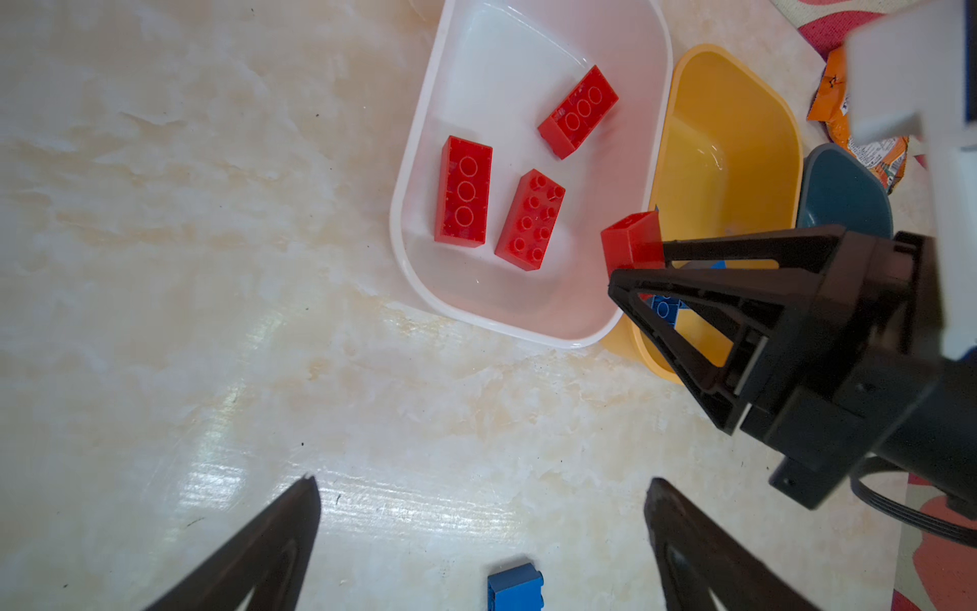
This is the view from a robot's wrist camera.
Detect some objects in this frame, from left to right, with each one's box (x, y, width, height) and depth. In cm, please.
- white plastic bin: [390, 0, 283, 348], 26.4 cm
- yellow plastic bin: [601, 45, 202, 338], 34.6 cm
- dark teal plastic bin: [797, 144, 96, 94], 36.2 cm
- orange snack wrapper: [807, 46, 102, 147], 43.9 cm

